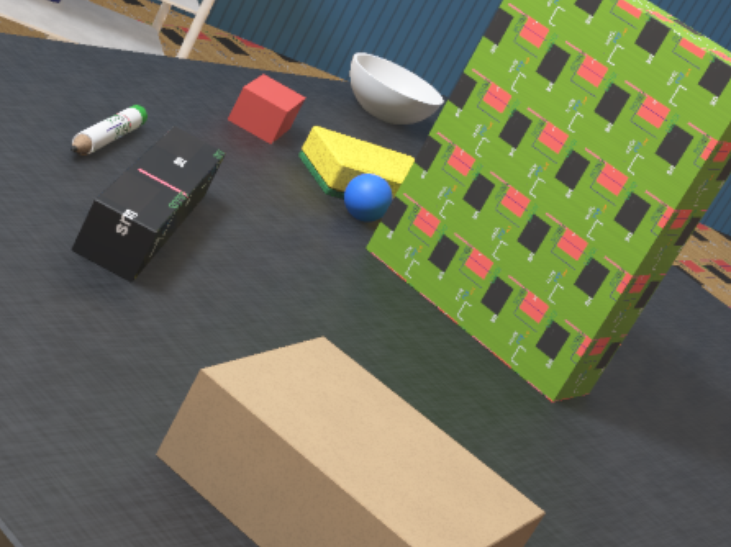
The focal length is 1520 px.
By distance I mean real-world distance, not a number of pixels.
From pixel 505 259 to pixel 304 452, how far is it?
0.419m

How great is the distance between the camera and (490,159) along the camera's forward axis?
1.140 m

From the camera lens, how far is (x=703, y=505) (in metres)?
1.091

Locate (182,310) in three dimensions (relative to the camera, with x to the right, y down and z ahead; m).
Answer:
(-0.116, 0.023, 0.958)

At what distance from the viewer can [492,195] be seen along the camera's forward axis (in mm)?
1140

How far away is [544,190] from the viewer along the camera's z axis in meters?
1.115

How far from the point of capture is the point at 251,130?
1.319 metres

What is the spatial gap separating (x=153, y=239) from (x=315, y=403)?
199mm

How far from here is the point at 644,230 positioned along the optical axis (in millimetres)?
1072

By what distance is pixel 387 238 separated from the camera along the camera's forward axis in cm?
119.5

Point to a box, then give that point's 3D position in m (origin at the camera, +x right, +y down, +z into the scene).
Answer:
[349,490], at (-0.008, 0.106, 0.741)

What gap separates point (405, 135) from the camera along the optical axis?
5.066ft

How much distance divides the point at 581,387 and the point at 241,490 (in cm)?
43.6

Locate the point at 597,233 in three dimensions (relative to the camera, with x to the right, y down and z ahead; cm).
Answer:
(16.5, -2.9, 109.3)

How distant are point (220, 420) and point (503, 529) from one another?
15.6 cm
